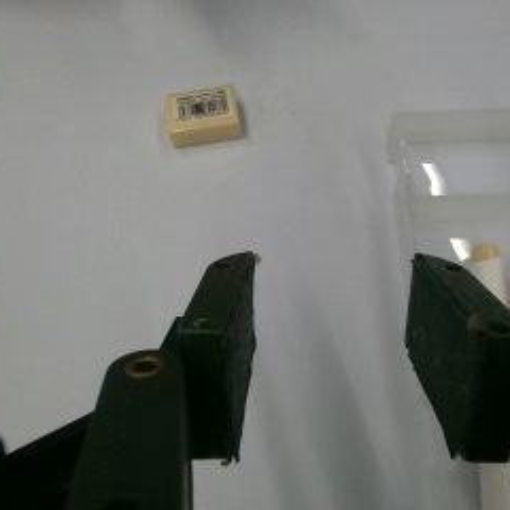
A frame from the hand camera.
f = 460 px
(1) For a 16 millimetres opening, is the small tan eraser at [200, 111] narrow enough? (Y/N)
Solution: N
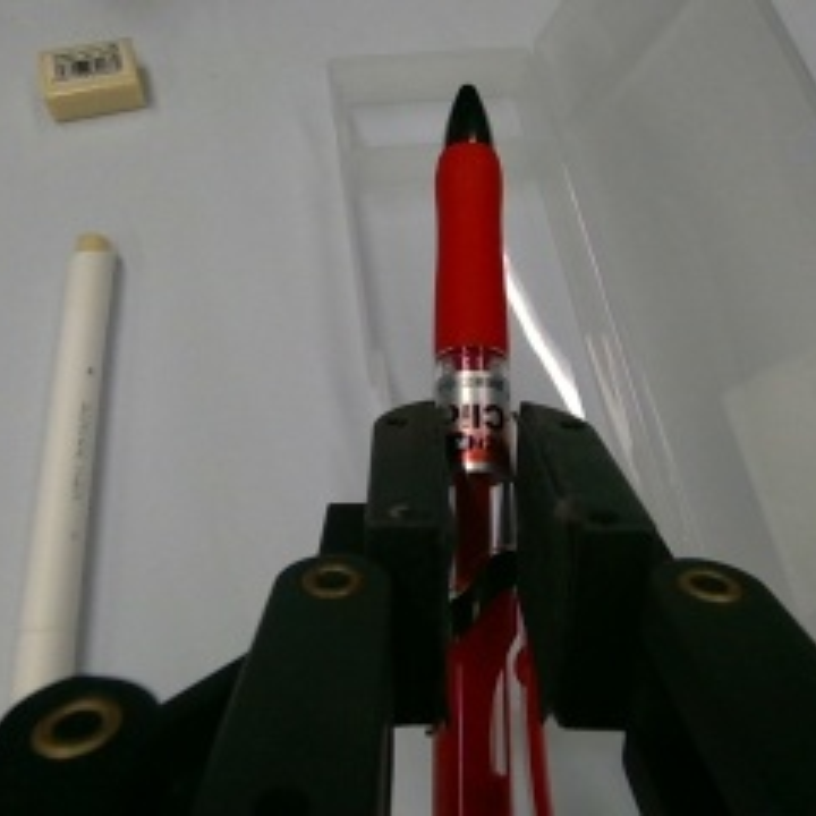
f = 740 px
(2) For a 66 millimetres opening, is the small eraser at [90, 83] narrow enough? (Y/N)
Solution: Y
